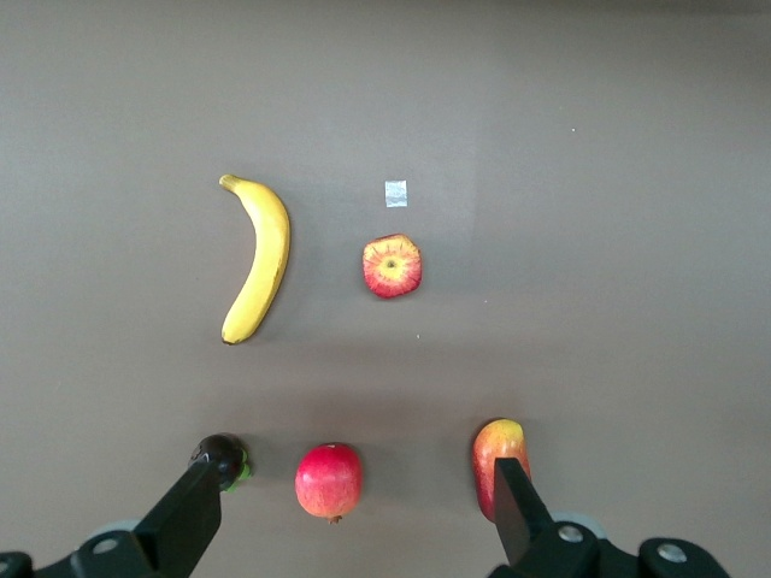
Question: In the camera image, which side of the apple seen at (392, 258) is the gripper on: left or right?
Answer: left

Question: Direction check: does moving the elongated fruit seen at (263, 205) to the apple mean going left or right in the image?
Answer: right

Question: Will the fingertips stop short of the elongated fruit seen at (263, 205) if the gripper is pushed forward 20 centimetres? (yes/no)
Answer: yes

